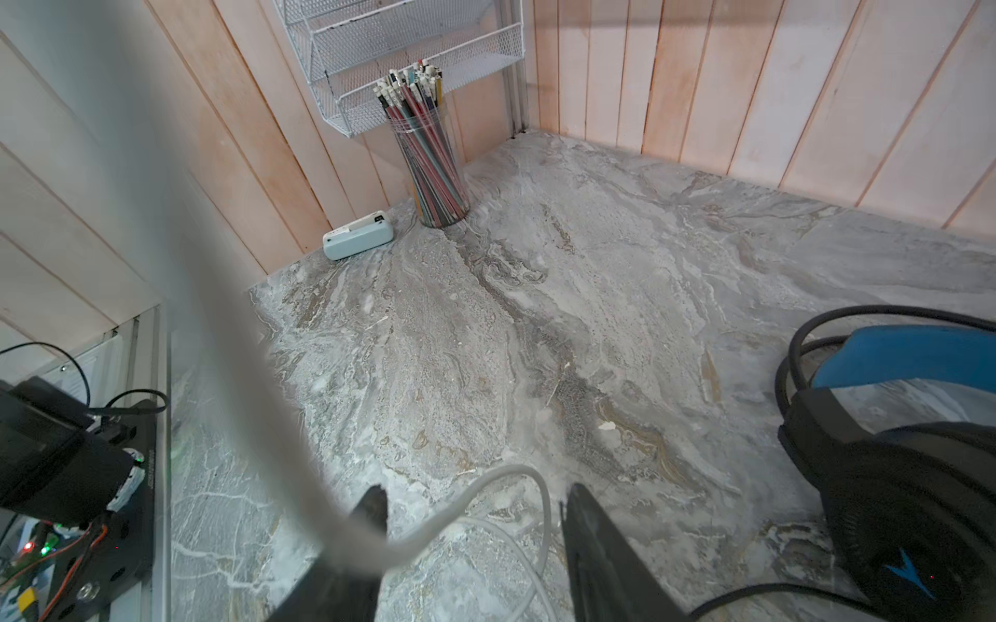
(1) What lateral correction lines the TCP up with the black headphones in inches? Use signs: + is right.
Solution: 7.5
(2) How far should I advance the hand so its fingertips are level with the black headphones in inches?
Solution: 2.0
